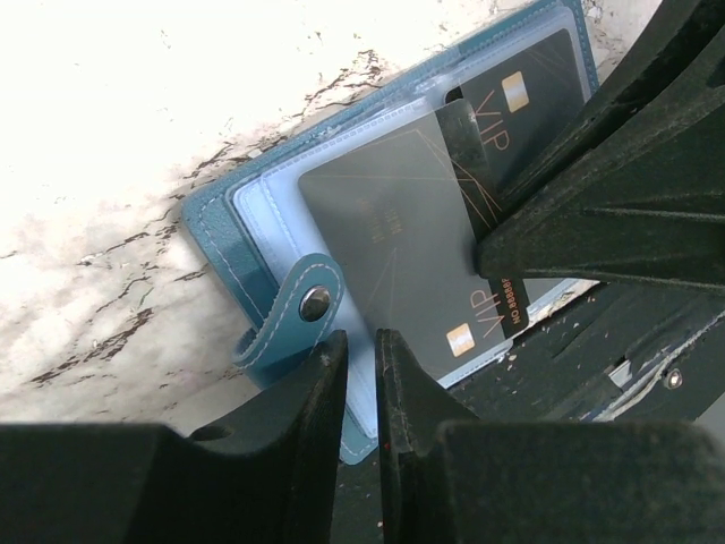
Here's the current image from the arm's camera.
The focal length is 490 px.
A crop window starts centred on the image; to bring it closer to the card holder at (215, 221), should it slide left or right? -> Left
A stop to keep the black VIP card at (526, 95) from being shoved away by the gripper should go on which side of the black VIP card at (526, 95), left or right, in the camera's view? -> Right
